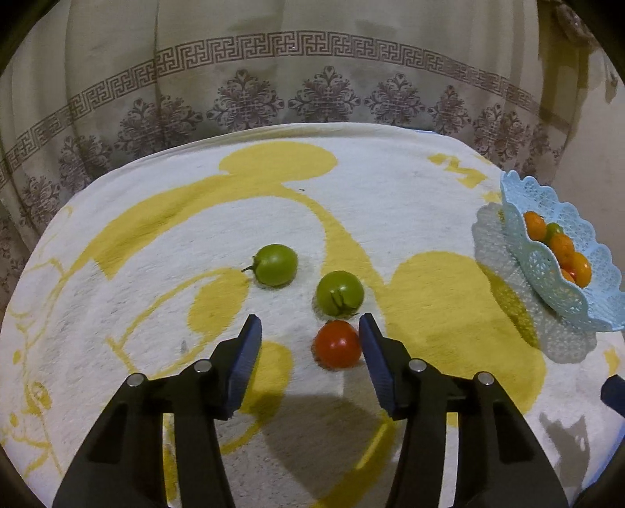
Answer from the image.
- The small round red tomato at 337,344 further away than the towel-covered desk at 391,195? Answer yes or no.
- no
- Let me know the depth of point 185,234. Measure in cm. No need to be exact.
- 19 centimetres
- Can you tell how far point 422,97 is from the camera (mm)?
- 399 millimetres
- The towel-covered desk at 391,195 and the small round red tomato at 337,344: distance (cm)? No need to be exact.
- 17 centimetres
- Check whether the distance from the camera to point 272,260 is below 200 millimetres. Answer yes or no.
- yes
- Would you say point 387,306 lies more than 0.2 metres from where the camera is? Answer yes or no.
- no
